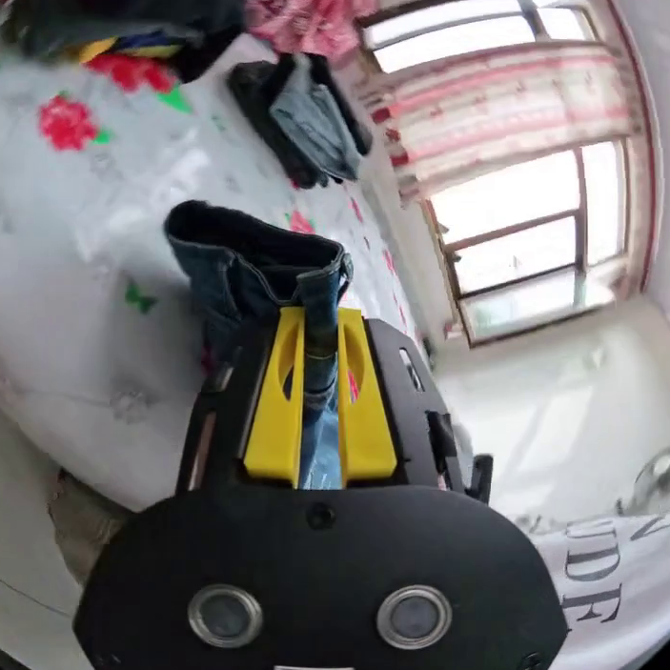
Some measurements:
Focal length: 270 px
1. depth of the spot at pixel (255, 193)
It's about 0.567 meters away.
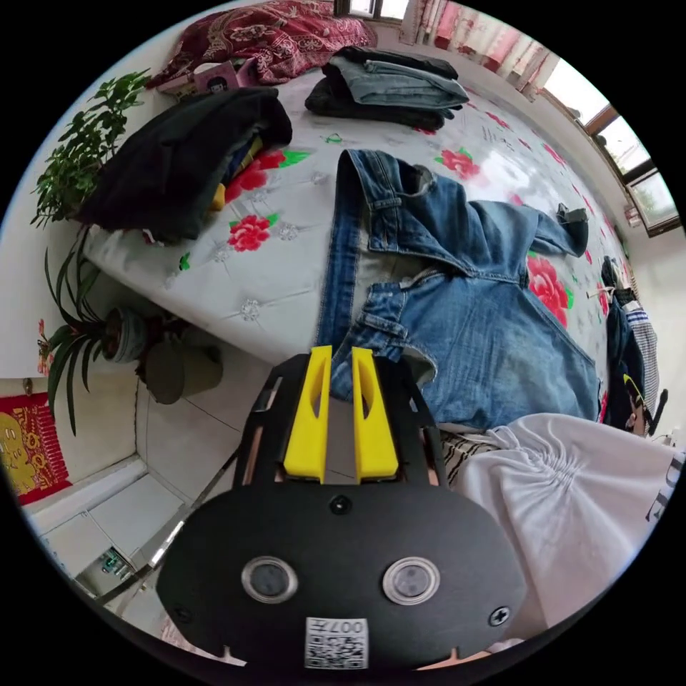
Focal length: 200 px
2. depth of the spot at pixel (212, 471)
It's about 1.284 meters away.
